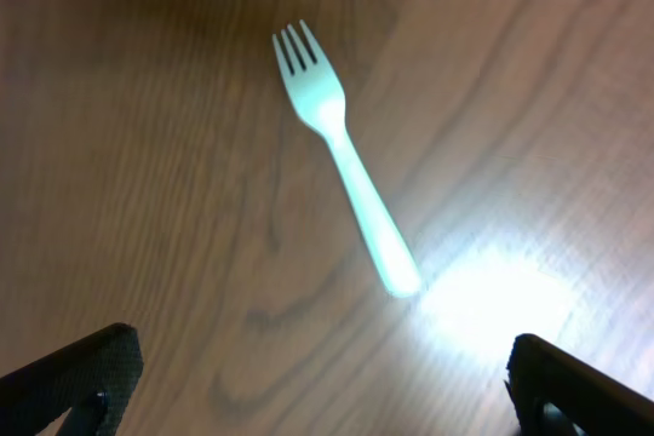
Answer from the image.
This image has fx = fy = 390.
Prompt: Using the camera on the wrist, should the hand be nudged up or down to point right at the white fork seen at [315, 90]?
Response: Up

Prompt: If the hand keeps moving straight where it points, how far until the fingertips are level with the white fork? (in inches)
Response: 4.9 in

